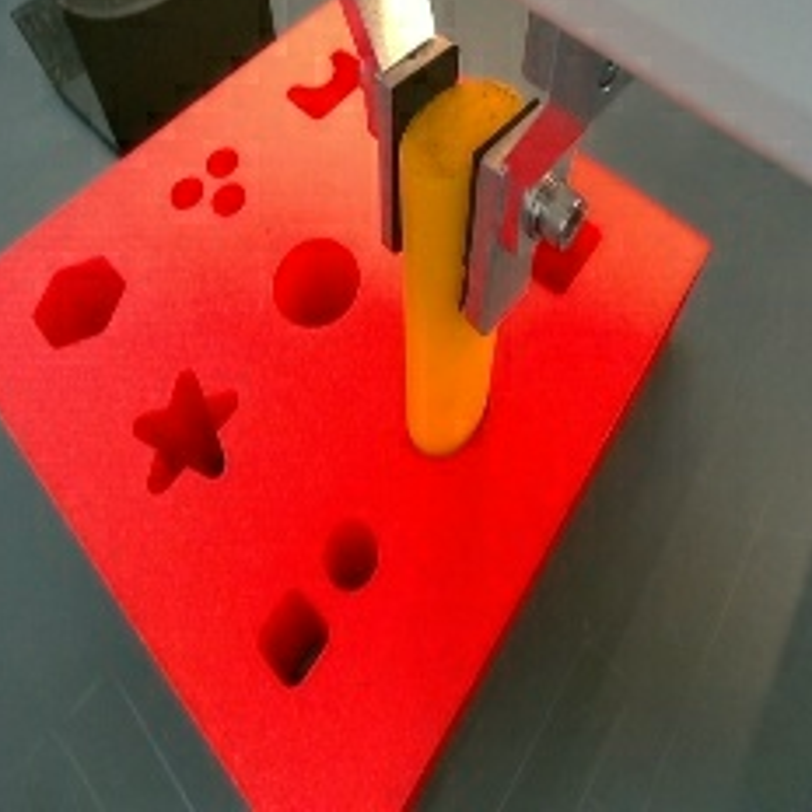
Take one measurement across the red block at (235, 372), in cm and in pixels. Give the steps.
Actual size ~ 23.3 cm
Opposite edges: (17, 243), (544, 555)
Size in pixels = sqrt((544 - 17)**2 + (555 - 243)**2) = 612 px
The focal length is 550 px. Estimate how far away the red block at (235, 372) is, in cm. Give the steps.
Depth = focal length * actual size / size in pixels = 550 * 23.3 / 612 = 20.9 cm
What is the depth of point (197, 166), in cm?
25.0
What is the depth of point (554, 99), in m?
0.10
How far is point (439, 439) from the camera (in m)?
0.18
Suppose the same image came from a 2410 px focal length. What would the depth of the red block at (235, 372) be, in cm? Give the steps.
Depth = focal length * actual size / size in pixels = 2410 * 23.3 / 612 = 91.8 cm
